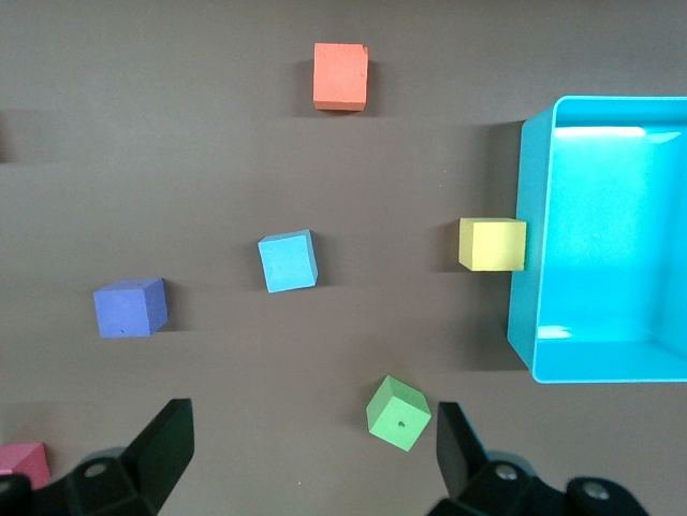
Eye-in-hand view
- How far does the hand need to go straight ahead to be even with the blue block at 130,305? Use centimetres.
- 33.7 cm.
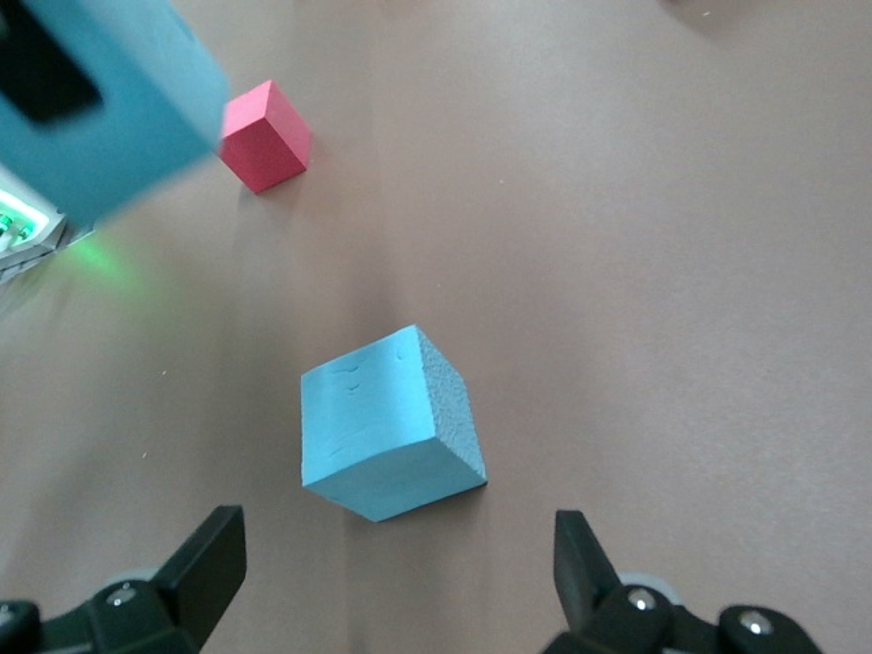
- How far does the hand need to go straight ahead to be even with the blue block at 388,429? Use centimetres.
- 5.2 cm.
